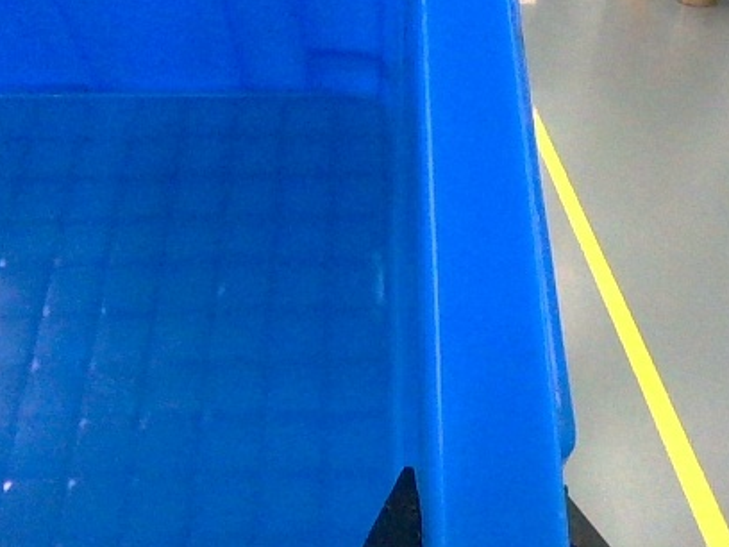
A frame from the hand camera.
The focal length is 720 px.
estimated 3D distance, pixel (233, 469) to pixel (302, 270) - 0.080 m
more remote of pixel (131, 513) and pixel (99, 9) - Pixel (99, 9)
pixel (211, 168) vs pixel (360, 392) nearer camera - Pixel (360, 392)
pixel (302, 270) z distance from camera - 0.280 m
camera depth of pixel (243, 2) - 0.275 m
